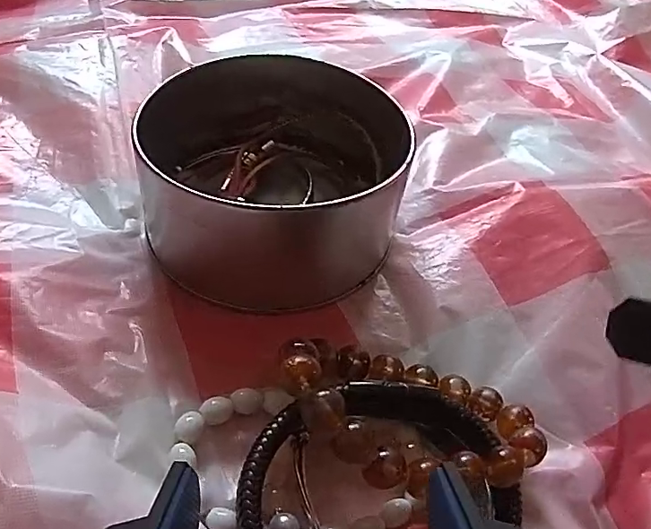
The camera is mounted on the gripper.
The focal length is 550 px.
What's the range from the camera to the spot at pixel x=545, y=245? Answer in centimeters. Roughly 21 cm from the viewpoint.
Tell me how far into the scene the spot at pixel x=533, y=143 sits, measured from the camera. Answer in centimeters. Somewhere near 27 cm.
Which one is farther, camera-wise: the spot at pixel x=517, y=79 or the spot at pixel x=337, y=132? The spot at pixel x=517, y=79 is more distant.
What is the depth value of the spot at pixel x=547, y=352? Answer in centimeters. Somewhere near 18 cm.
